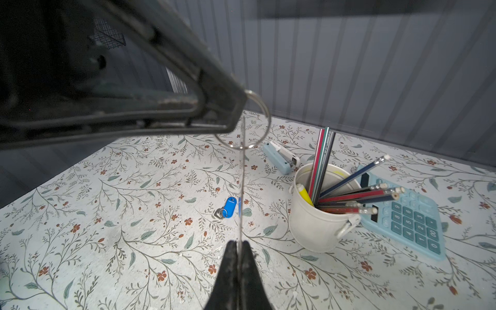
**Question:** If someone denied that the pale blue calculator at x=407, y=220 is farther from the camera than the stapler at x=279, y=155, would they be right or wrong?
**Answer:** Right.

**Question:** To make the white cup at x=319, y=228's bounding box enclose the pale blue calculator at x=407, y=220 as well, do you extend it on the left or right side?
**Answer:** Right.

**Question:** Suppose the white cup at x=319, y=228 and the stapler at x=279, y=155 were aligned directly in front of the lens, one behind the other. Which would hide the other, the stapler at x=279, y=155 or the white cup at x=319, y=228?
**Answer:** The white cup.

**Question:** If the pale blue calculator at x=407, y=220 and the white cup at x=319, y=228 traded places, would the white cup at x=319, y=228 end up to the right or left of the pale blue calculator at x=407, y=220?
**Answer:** Right.

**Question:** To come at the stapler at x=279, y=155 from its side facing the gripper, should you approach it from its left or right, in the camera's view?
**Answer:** Left.

